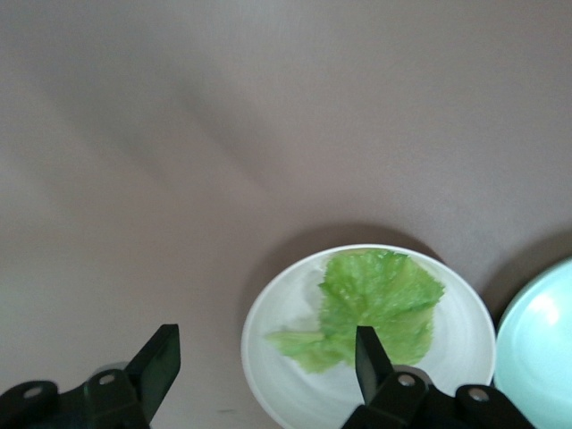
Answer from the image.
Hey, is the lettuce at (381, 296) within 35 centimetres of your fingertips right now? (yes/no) Yes
